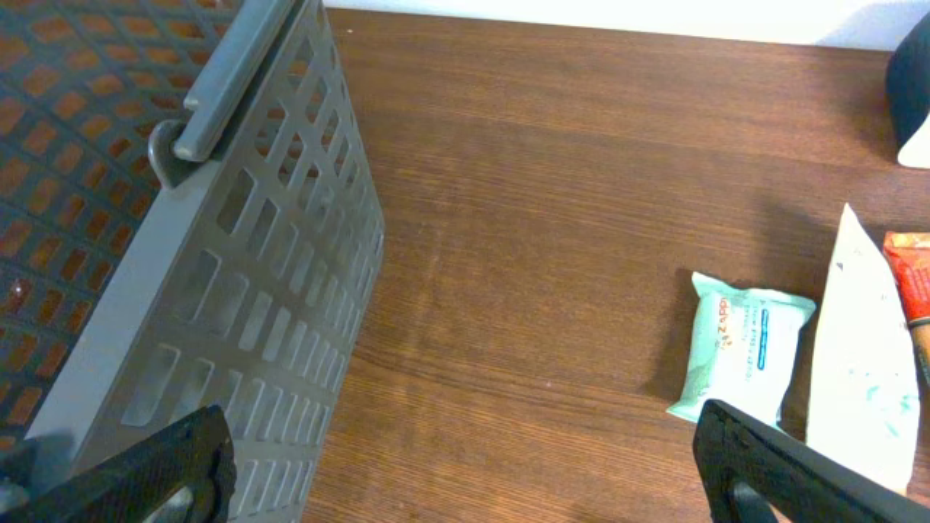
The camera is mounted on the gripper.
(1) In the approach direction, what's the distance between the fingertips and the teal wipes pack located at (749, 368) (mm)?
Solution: ~186 mm
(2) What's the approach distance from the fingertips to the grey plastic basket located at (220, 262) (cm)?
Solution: ~7.8 cm
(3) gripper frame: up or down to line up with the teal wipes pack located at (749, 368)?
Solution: down
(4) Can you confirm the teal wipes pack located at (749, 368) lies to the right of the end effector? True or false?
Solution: true
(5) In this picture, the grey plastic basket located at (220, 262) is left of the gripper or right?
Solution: left
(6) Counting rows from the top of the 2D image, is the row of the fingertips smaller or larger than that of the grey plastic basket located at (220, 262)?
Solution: larger
